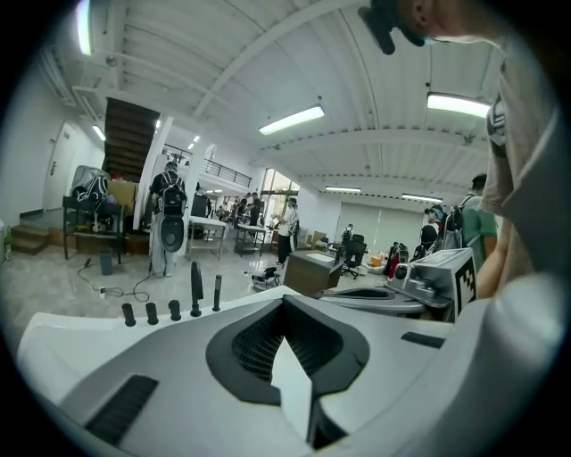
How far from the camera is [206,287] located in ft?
5.334

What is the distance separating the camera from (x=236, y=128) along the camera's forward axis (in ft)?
8.012

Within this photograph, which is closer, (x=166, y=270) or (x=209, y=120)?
(x=166, y=270)

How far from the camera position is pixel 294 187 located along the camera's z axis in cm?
465.1

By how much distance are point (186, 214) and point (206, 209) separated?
2.260ft

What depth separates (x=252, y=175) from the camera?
4713 millimetres

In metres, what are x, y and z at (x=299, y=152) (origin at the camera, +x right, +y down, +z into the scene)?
(0.340, -1.897, 3.080)

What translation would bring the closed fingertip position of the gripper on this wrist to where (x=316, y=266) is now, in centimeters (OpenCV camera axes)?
(28.5, 31.2, 113.5)

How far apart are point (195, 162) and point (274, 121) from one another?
168.7 cm

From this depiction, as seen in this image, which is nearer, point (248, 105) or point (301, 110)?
point (301, 110)

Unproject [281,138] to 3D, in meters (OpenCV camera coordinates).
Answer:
(-0.092, -1.989, 2.665)

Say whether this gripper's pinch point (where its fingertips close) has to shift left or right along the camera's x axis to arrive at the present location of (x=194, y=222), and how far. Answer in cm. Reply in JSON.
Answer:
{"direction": "left", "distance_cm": 170.2}

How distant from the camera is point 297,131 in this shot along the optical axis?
7.593ft

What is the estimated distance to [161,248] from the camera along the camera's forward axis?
143.3cm

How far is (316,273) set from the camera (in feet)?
4.086

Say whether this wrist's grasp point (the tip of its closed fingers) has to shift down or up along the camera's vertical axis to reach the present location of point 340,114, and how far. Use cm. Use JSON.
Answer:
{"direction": "up", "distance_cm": 180.3}

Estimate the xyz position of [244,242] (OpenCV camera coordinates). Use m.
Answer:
(-1.059, 0.364, 3.410)

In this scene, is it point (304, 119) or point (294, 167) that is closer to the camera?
point (304, 119)

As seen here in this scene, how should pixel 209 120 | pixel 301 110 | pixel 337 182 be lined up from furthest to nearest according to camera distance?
pixel 337 182 > pixel 209 120 > pixel 301 110

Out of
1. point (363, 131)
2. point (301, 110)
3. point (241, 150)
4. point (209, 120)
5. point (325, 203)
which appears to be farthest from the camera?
point (325, 203)

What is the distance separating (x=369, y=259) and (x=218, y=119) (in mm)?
5835

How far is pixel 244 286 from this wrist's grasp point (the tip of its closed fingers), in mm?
2130

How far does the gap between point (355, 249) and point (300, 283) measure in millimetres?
2456

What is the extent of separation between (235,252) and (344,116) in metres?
3.726

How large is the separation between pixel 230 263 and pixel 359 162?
3.761m

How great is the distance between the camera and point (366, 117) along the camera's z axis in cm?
149.4

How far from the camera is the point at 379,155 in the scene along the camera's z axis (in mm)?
2285
